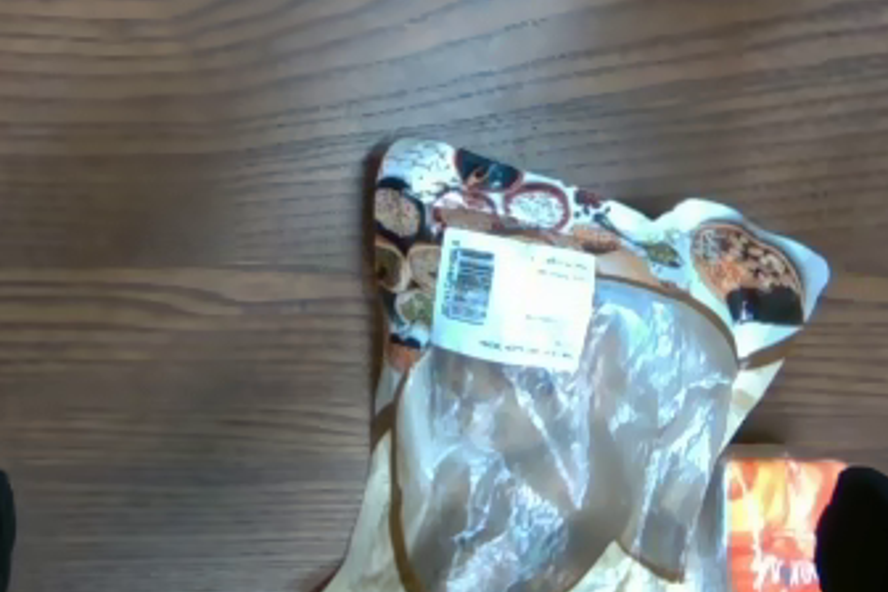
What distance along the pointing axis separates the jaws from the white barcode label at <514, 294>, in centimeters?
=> 16.0 cm
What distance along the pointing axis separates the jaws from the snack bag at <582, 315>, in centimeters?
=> 15.7 cm
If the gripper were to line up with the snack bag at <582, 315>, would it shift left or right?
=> right
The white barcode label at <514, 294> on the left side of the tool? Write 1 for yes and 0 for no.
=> 0
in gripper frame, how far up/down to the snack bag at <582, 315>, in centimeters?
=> down by 7.9 cm
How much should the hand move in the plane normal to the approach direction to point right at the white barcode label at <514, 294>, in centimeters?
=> right by 3.4 cm, down by 7.3 cm
